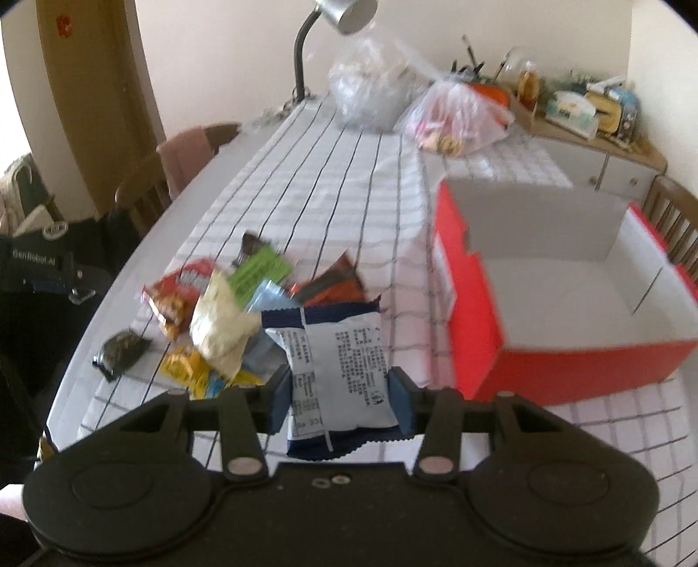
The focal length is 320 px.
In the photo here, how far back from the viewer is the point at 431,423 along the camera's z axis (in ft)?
0.24

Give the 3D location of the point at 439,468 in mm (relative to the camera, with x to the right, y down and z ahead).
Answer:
(19, 33, 55)

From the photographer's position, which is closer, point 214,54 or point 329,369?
point 329,369

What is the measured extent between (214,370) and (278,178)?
400 mm

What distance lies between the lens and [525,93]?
696 mm

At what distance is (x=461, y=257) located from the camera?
254 millimetres

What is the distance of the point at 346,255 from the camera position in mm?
330

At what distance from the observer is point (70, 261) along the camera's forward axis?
16.2cm

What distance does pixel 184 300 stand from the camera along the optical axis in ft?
1.04

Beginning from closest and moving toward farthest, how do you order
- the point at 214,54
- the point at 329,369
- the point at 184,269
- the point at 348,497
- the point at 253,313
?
the point at 348,497 → the point at 329,369 → the point at 253,313 → the point at 184,269 → the point at 214,54

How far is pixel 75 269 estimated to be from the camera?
17.2 centimetres

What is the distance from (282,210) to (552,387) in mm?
424

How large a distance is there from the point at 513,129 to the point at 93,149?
7.931 ft

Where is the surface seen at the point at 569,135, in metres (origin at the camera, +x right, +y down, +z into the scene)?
(0.657, -0.469, 0.687)

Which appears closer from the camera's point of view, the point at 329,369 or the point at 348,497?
the point at 348,497

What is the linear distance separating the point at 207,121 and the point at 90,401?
1.14m

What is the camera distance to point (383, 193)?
1.623 feet

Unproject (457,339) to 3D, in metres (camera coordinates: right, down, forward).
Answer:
(0.101, 0.038, 0.274)

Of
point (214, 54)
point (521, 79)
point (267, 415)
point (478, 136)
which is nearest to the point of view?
point (267, 415)

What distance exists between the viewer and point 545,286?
34.0cm

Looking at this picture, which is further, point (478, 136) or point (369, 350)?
point (478, 136)

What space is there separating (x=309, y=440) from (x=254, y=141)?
77.4 cm

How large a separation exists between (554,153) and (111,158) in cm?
262.3
